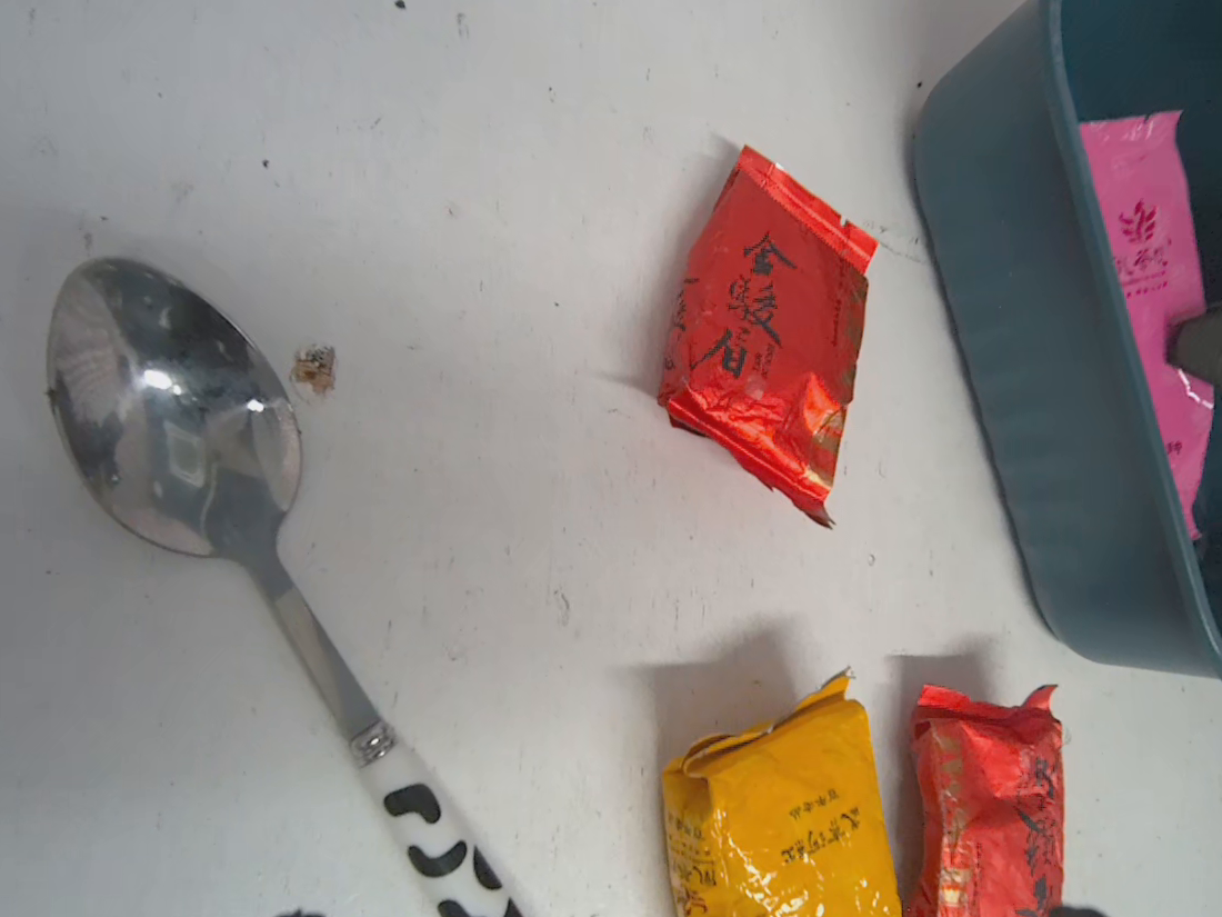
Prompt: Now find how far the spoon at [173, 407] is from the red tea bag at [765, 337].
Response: 14.3 cm

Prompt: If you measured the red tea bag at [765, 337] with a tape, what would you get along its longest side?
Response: 8.6 cm

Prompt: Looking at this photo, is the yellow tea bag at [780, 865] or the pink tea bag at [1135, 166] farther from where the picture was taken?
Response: The pink tea bag

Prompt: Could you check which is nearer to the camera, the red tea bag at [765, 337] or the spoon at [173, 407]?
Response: The spoon

